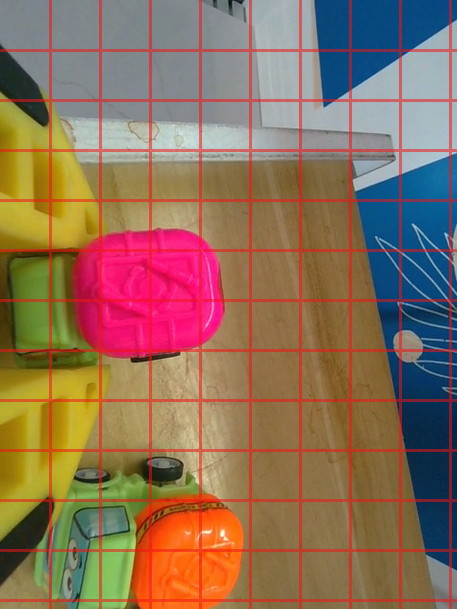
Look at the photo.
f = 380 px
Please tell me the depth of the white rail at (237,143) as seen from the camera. 4.7in
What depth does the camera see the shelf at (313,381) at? 6.6in
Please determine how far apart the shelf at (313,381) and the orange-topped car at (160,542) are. 3.8in
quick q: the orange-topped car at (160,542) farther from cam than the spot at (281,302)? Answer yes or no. no
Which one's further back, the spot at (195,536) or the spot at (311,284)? the spot at (311,284)
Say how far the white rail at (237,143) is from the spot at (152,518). 4.4in
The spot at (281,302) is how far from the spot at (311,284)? 0.8in
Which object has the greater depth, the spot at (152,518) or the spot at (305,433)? the spot at (305,433)
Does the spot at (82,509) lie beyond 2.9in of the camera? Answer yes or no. yes
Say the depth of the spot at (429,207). 15.2in
